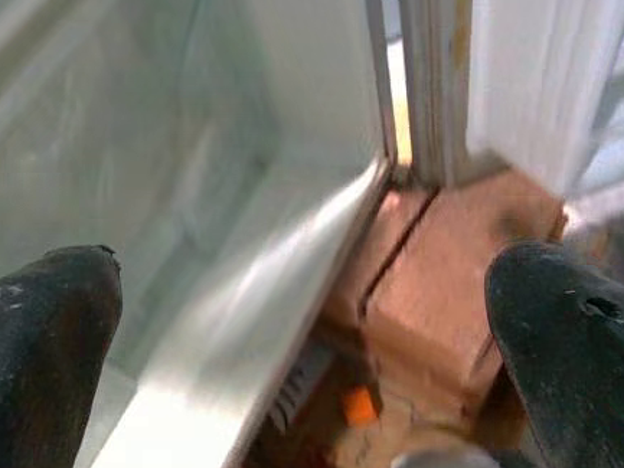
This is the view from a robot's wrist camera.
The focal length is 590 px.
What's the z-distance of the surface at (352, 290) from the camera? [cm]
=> approximately 48.9 cm
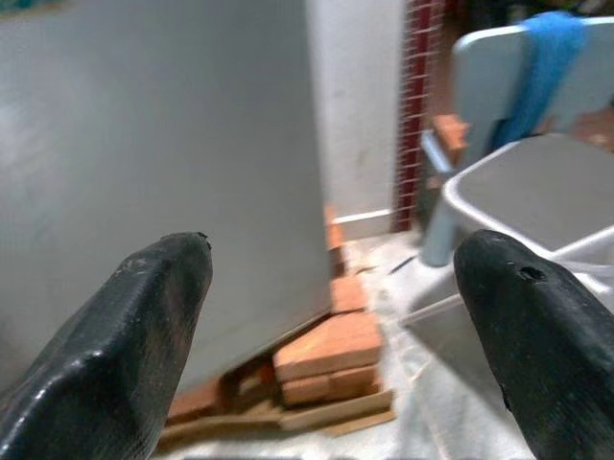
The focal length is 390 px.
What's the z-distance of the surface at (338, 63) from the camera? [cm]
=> approximately 88.9 cm
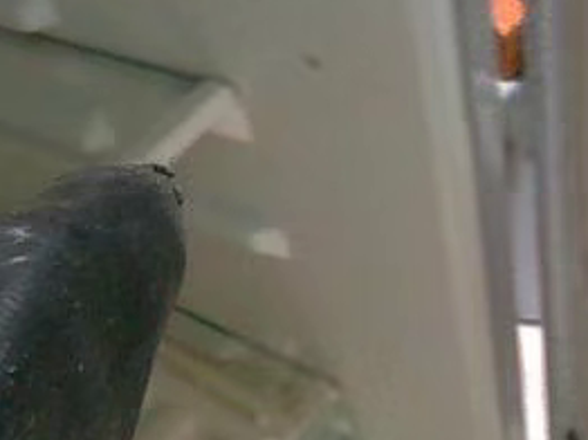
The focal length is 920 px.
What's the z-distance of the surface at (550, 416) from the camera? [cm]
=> approximately 37.2 cm
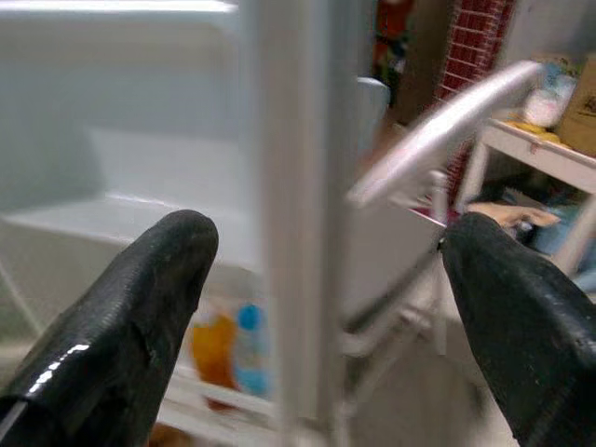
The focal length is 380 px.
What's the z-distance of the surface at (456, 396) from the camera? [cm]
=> approximately 88.9 cm
